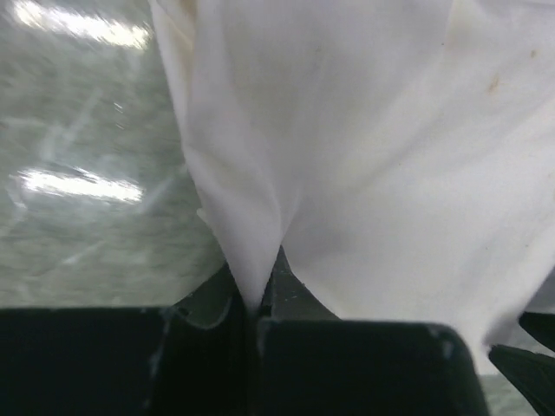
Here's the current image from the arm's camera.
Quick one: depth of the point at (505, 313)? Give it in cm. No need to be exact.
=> 25 centimeters
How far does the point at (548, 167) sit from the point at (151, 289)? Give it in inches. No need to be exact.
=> 10 inches
